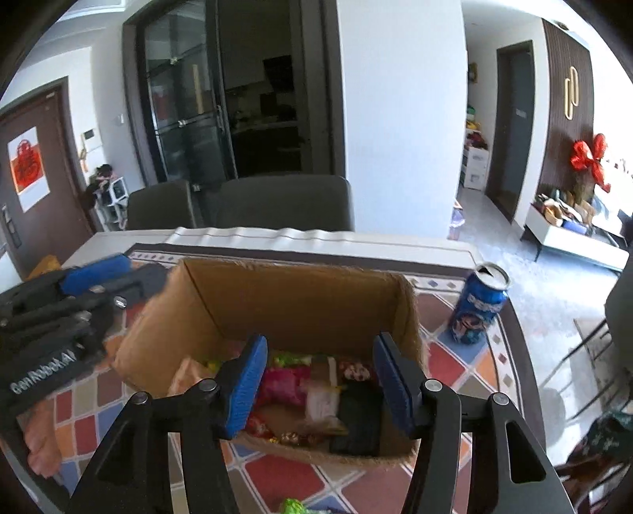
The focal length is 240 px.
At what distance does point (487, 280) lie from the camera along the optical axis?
0.785 ft

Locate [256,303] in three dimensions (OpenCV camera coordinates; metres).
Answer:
(-0.067, 0.032, 0.252)

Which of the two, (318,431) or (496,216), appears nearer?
(318,431)

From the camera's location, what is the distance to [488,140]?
2.286m

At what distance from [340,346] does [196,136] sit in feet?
5.457

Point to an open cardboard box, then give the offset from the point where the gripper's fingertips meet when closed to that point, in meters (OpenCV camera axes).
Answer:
(293,301), offset (-0.027, -0.008, 0.108)

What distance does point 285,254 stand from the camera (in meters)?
0.497

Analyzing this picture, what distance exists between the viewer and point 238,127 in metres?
2.863

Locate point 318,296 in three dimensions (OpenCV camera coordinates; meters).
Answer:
(-0.001, 0.023, 0.226)

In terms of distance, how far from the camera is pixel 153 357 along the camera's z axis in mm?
185

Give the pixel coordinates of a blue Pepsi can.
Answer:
[479,305]

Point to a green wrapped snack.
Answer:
(293, 506)

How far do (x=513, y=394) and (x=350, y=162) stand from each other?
117.1 cm

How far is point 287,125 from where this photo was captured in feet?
8.942

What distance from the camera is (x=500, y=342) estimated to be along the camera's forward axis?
287 mm

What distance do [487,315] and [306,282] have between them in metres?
0.225

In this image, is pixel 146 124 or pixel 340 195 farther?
pixel 146 124

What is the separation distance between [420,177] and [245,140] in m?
2.765

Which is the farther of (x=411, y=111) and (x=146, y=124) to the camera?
(x=146, y=124)

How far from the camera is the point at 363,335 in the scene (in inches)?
9.90
